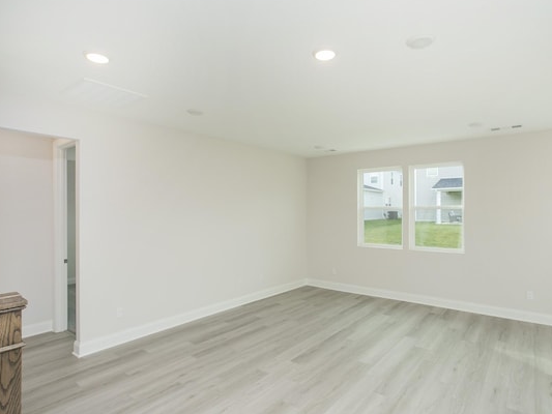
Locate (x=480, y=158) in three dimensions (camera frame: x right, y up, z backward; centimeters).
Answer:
(310, 73, -478)

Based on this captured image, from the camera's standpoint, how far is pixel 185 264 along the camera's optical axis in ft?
15.0

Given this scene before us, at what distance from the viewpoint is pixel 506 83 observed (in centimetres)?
272

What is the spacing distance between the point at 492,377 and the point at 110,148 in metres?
4.61

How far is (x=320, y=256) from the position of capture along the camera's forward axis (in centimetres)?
664

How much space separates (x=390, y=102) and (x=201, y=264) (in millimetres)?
3312

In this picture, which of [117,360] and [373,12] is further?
[117,360]

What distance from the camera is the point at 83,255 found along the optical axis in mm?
3622

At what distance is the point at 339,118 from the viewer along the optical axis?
387 cm

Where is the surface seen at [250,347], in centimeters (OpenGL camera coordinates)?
(-29, -159, -372)

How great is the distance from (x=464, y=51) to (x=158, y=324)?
14.3 ft

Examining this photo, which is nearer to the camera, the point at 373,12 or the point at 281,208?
the point at 373,12

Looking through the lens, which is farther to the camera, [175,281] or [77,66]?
[175,281]

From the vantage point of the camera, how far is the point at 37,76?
9.10 feet

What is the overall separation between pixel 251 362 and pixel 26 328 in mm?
2939

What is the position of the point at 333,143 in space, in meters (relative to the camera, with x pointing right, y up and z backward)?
(0.96, 1.04, -5.27)

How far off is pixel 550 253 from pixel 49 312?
6693 millimetres

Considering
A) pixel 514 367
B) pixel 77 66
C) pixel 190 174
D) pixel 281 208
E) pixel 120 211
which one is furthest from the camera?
pixel 281 208

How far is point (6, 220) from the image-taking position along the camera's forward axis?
404 cm

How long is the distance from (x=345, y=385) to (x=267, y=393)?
70cm

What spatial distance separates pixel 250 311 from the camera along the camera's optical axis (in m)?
5.02

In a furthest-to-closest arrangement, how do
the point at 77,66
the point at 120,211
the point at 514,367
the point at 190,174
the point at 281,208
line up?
the point at 281,208 → the point at 190,174 → the point at 120,211 → the point at 514,367 → the point at 77,66

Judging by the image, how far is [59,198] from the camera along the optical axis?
431 centimetres
